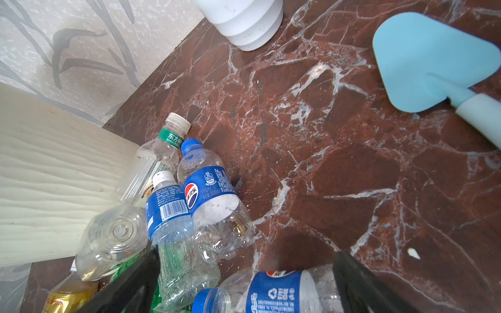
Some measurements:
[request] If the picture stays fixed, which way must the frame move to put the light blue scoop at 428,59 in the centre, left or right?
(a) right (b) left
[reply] a
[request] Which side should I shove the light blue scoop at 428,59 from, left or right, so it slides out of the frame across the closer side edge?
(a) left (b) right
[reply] a
